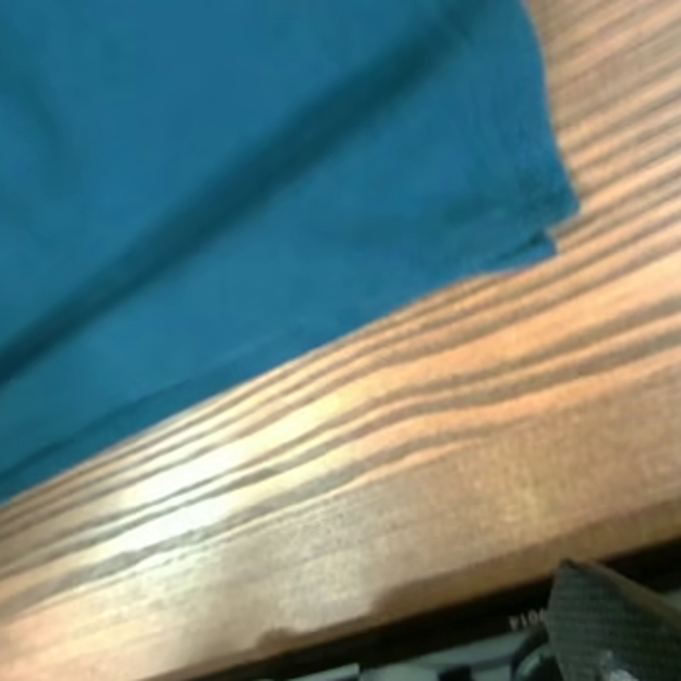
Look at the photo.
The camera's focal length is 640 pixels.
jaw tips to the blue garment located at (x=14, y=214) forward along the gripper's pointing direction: 0.18m
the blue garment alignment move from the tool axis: 0.10m left, then 0.02m up
